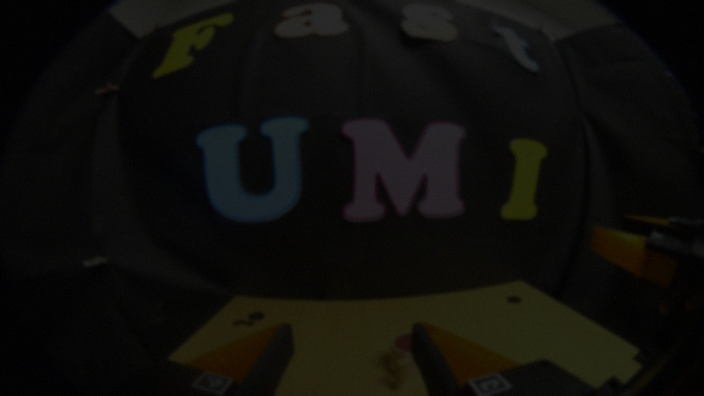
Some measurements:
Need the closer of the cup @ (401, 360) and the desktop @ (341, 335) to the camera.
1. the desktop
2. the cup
2
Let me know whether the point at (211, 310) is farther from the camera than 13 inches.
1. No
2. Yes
2
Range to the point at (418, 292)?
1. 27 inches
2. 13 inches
1
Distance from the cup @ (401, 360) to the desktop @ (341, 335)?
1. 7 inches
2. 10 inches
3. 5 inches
2
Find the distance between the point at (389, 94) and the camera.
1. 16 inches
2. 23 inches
2
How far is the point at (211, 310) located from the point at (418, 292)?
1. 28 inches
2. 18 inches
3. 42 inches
1
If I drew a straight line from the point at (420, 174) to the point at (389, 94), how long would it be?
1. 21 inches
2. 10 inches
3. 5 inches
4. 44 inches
2
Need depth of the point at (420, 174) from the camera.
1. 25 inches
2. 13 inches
1
